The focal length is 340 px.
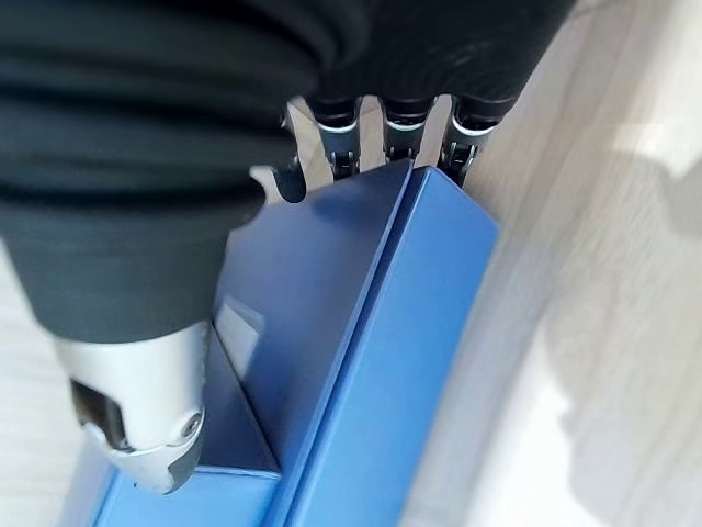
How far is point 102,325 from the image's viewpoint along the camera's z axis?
53 mm

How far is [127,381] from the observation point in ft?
0.20

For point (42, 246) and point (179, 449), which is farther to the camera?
point (179, 449)

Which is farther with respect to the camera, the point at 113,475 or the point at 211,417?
the point at 211,417

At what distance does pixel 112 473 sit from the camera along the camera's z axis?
0.271 ft

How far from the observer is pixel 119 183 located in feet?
0.13

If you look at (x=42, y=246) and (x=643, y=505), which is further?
(x=643, y=505)

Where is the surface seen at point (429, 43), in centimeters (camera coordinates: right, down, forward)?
(1.7, -4.1, 6.0)

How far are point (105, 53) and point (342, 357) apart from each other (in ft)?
0.29

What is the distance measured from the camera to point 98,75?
3.8 centimetres

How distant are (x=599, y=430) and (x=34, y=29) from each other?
0.15 meters

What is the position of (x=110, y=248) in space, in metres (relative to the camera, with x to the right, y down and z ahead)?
(-0.029, -0.004, 0.044)

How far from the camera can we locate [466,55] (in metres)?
0.06

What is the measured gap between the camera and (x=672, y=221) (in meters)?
0.11

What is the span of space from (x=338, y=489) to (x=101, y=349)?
79 millimetres

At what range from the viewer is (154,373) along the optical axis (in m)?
0.06

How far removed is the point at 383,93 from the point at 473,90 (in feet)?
0.06
